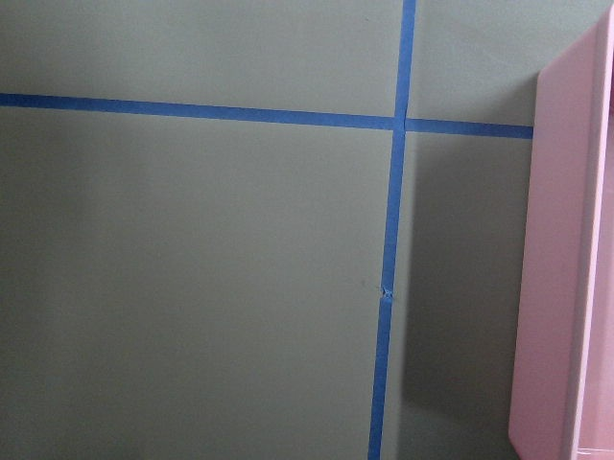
### Can you tell how far the point at (119,376) is from the camera? Give it in cm. Roughly is fine. Format: JSON
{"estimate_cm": 36}

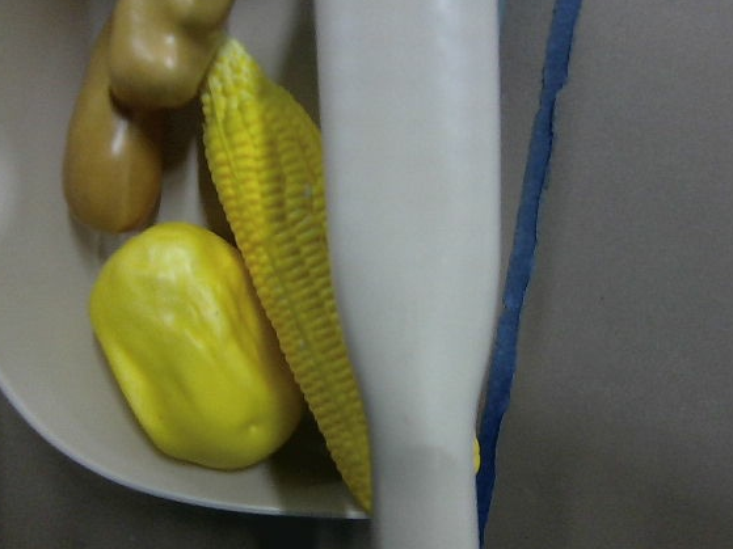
### Can you tell how far the point at (548,46) is from the camera? Give it in cm. Roughly is fine. Format: JSON
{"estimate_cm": 23}

